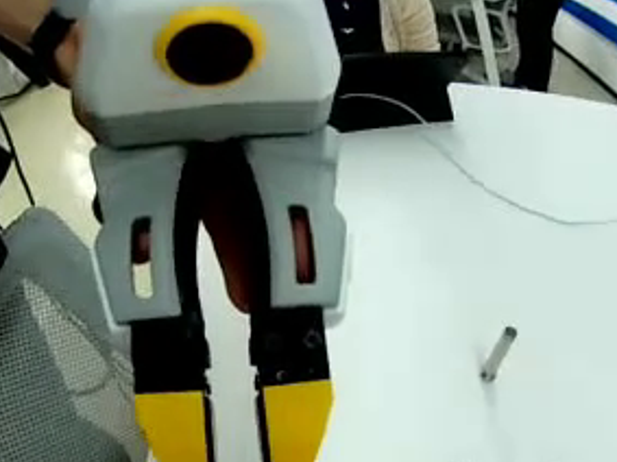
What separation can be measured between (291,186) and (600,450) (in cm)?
33.7

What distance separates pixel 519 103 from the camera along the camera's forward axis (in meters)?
0.727

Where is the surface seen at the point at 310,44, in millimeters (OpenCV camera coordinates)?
(2, -48, 111)

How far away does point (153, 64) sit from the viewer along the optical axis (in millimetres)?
107

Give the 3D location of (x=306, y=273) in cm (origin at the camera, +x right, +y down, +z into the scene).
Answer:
(-0.1, 1.3, 13.8)

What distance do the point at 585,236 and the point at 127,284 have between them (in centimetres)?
51.6

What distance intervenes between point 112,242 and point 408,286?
0.328m

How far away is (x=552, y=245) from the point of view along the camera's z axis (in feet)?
1.514

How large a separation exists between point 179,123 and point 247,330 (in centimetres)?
27.5

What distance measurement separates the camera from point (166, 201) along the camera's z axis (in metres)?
0.140

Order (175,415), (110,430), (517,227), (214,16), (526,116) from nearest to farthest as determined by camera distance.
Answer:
(214,16) → (175,415) → (110,430) → (517,227) → (526,116)

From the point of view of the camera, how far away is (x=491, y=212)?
0.501m

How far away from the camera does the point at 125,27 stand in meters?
0.097

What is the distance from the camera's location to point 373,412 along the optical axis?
0.321m

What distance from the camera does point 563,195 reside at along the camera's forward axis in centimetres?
53.1

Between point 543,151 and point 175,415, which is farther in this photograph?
point 543,151

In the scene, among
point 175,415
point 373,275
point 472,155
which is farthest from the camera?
point 472,155

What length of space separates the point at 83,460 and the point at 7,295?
135 millimetres

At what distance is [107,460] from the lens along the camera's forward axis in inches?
11.66

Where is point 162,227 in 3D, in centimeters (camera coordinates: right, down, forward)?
(-4.5, -0.1, 13.7)

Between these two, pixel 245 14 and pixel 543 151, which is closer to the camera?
pixel 245 14

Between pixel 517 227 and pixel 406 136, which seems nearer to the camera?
pixel 517 227

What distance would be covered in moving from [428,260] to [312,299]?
33.2 centimetres
